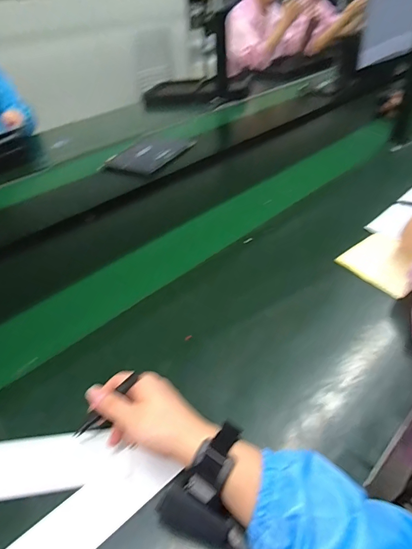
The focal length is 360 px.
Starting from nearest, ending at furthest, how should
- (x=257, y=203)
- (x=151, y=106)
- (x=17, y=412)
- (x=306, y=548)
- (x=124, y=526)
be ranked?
(x=306, y=548) < (x=124, y=526) < (x=17, y=412) < (x=257, y=203) < (x=151, y=106)

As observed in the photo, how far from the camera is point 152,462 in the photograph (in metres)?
0.408

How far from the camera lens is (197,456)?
34.3 cm

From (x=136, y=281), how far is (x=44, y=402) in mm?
233

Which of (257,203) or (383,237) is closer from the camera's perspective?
(383,237)

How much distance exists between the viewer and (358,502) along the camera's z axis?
313mm

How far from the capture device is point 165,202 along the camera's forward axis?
87.1cm

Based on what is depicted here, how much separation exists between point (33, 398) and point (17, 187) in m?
0.740

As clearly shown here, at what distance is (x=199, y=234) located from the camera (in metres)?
0.724

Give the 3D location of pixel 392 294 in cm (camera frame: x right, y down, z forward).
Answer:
(30.2, 3.2, 58.3)

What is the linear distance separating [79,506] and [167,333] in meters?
0.232

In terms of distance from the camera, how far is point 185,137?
1.131 m

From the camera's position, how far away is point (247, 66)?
1789 millimetres

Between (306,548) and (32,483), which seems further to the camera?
(32,483)

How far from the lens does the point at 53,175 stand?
3.421 ft

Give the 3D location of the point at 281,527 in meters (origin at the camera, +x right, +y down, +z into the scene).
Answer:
(0.064, 0.215, 0.310)

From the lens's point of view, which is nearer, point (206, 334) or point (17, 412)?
point (17, 412)

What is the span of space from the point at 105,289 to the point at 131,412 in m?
0.279

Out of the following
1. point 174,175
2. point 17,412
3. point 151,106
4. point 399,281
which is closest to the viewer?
point 17,412

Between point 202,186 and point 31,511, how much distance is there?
73.9 centimetres

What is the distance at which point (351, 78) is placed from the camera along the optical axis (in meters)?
1.524

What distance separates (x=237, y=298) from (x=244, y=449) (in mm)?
265

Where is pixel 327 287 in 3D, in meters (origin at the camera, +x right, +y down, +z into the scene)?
(0.201, 0.021, 0.594)
